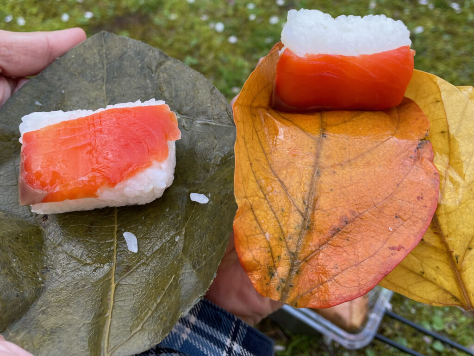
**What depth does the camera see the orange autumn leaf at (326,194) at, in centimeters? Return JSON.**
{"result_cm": 15.2}

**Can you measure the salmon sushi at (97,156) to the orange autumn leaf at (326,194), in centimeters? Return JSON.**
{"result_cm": 7.7}

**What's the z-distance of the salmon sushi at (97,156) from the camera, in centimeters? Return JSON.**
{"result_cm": 16.8}

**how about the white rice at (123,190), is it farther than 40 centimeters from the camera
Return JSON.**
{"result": false}

